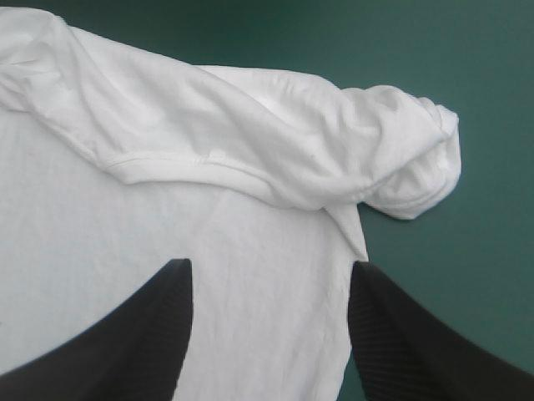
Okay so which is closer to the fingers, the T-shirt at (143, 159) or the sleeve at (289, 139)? The sleeve
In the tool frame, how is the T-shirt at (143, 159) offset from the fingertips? Left 113 mm / down 41 mm / forward 255 mm
